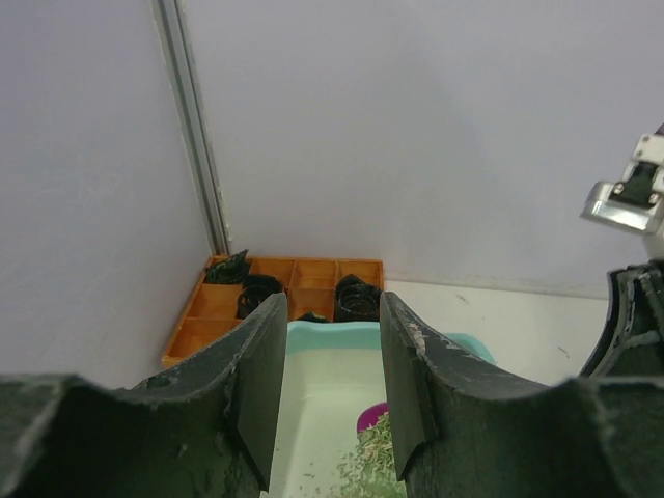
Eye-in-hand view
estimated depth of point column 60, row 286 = 44.4 cm
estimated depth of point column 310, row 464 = 53.1 cm
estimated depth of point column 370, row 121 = 64.5 cm
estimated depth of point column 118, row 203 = 52.4 cm
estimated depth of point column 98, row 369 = 51.4 cm
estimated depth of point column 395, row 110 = 62.8 cm
